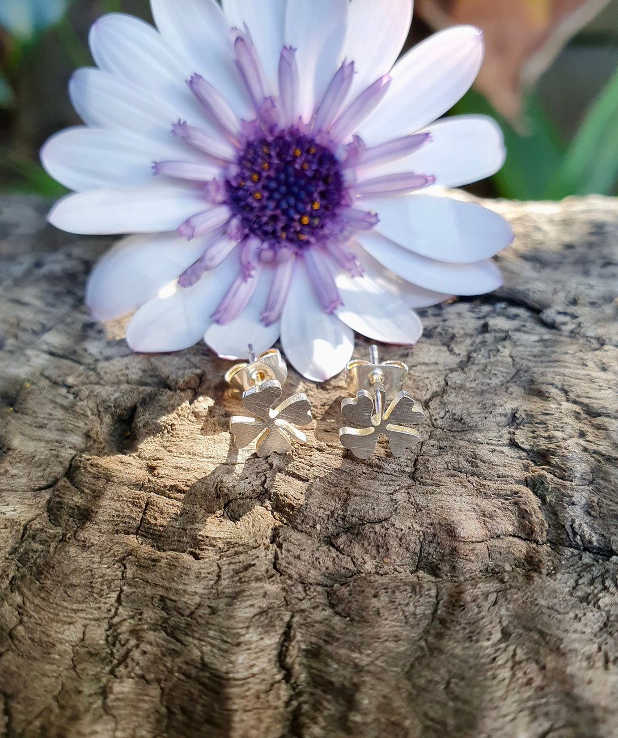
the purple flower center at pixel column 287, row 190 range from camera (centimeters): 9.0
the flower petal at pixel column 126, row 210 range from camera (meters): 0.088
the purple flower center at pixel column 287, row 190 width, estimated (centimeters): 1.4
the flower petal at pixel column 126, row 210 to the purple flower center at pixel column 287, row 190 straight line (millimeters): 18
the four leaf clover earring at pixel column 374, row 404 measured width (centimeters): 0.8
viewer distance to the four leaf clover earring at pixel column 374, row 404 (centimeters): 8.6
